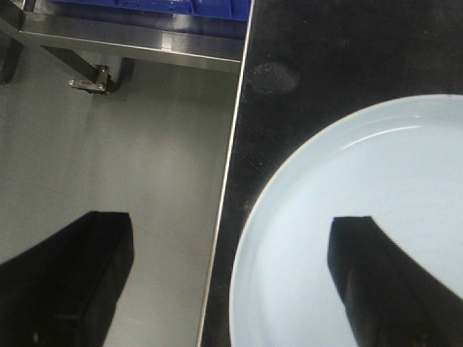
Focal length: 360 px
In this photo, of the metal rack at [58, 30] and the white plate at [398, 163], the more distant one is the metal rack.
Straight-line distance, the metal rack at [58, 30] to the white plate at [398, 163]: 64.3 cm.
